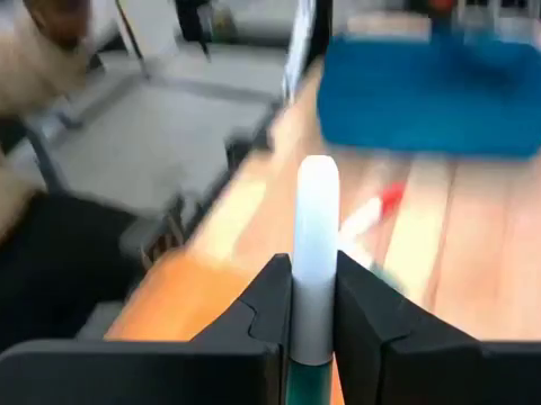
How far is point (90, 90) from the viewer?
7.683ft

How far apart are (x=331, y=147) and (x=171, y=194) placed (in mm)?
1275

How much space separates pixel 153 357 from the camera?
0.034m

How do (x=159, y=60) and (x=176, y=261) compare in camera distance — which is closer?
(x=176, y=261)

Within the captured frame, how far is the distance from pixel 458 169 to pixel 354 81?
21.3cm

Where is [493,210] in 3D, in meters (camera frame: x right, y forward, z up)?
(0.219, 0.358, -0.008)

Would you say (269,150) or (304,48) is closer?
(269,150)

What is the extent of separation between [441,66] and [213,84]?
192.8cm

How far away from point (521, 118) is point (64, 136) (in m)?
2.200

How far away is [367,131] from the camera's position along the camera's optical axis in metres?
0.413

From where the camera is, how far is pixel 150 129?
1.985 meters

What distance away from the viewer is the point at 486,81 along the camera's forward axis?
49.6 cm

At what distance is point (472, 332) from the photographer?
281 mm

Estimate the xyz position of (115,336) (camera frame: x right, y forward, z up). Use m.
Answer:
(-0.105, 0.245, -0.092)

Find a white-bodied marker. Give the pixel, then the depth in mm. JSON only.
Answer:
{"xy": [317, 225], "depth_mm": 89}

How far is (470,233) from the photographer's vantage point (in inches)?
13.51

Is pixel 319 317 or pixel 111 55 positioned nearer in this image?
pixel 319 317

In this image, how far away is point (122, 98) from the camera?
225.9cm
